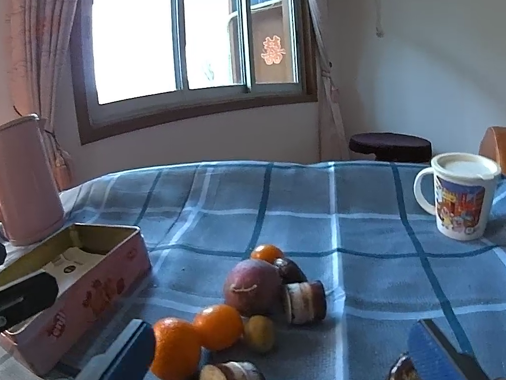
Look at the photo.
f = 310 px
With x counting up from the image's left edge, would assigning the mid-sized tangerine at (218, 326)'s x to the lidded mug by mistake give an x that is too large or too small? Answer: Too small
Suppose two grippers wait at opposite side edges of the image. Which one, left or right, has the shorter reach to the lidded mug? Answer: Right
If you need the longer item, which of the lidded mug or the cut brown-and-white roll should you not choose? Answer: The cut brown-and-white roll
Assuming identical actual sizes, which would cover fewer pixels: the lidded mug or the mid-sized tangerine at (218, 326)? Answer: The lidded mug
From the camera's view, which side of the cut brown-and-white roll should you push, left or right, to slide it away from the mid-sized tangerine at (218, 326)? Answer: Left
